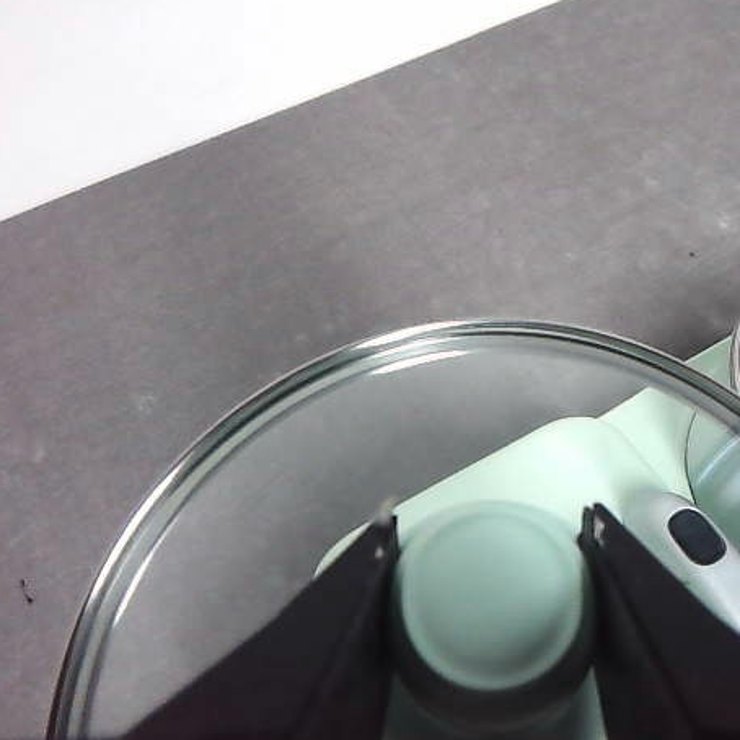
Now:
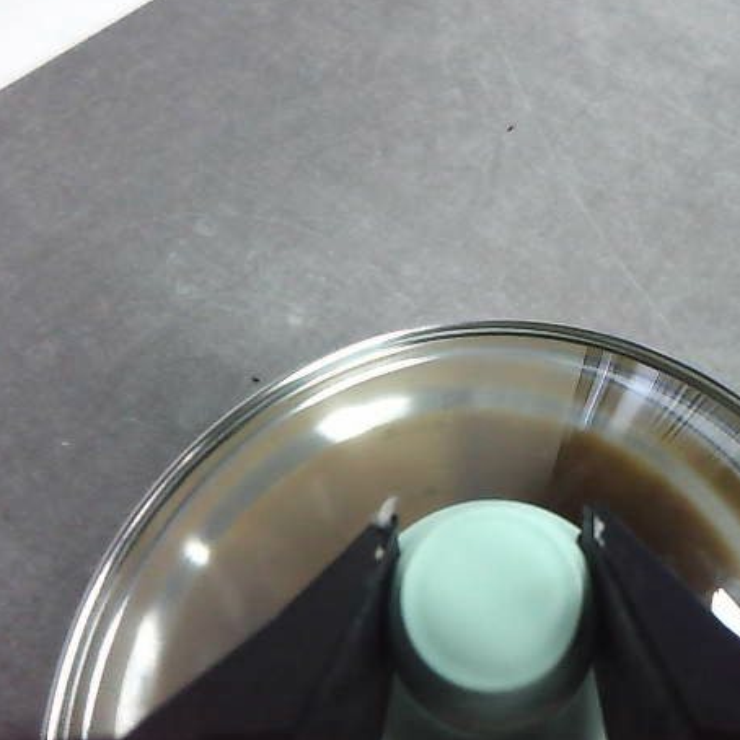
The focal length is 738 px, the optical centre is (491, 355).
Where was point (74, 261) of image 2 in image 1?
[581, 143]
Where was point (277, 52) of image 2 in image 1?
[735, 29]
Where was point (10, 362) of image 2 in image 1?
[538, 196]
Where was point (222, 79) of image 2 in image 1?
[692, 40]
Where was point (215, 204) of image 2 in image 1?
[678, 130]
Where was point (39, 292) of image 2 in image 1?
[558, 157]
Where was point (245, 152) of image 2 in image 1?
[703, 98]
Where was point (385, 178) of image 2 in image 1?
out of view
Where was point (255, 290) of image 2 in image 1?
[698, 196]
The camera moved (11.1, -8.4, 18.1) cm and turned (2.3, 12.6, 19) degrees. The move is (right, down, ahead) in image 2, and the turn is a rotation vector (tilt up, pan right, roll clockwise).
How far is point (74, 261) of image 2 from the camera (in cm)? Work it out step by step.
In image 1: (581, 143)
Lens distortion: small
Corrected for the turn = (581, 143) rotated by (-2.3, -12.6, -19) degrees = (352, 182)
Shift in x = 352 − 74 = 278 px
Pixels from centre = 352 − 491 = -139 px
Depth = (focal length × move right − pixels from centre × move ahead) / shift = (738 × 11.1 − (-139) × 18.1) / 278 = (8191.8 − (-2515.9)) / 278 = 10707.7 / 278 = 38.5 cm
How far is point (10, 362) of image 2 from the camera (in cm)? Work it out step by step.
In image 1: (538, 196)
Lens distortion: small
Corrected for the turn = (538, 196) rotated by (-2.3, -12.6, -19) degrees = (328, 244)
Shift in x = 328 − 10 = 318 px
Pixels from centre = 328 − 491 = -163 px
Depth = (focal length × move right − pixels from centre × move ahead) / shift = (738 × 11.1 − (-163) × 18.1) / 318 = (8191.8 − (-2950.3)) / 318 = 11142.1 / 318 = 35.0 cm
